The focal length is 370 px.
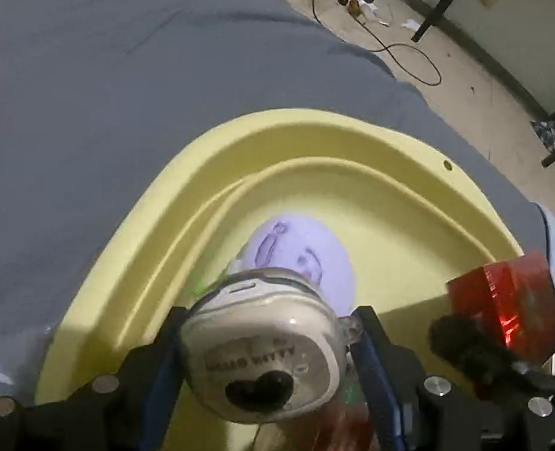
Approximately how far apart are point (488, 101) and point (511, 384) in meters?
1.609

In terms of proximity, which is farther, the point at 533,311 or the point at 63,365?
the point at 533,311

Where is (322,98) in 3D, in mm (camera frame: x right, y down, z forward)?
(30, -84, 234)

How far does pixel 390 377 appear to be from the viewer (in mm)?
82

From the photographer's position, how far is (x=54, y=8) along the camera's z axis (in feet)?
0.627

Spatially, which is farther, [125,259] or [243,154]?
[243,154]

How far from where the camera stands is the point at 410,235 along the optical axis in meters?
0.205

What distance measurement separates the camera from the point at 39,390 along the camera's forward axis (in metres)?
0.096

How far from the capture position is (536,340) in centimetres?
13.0

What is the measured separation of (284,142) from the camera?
173 mm

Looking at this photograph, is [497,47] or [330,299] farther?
[497,47]

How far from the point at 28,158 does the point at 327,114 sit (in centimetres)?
15.7

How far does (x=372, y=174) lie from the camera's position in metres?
0.192

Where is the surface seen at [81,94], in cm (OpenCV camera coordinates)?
(-10.9, -7.4, 17.6)

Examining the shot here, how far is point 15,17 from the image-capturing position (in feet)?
0.581

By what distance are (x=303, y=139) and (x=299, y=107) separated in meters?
0.055

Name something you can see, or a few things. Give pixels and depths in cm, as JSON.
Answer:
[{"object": "grey bedsheet", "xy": [83, 28], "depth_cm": 19.3}, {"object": "carton", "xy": [505, 310], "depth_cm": 12.9}, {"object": "yellow basin", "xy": [333, 153], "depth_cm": 18.6}, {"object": "small white Hello Kitty case", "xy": [264, 360], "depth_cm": 9.4}]

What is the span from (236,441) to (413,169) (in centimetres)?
16.4
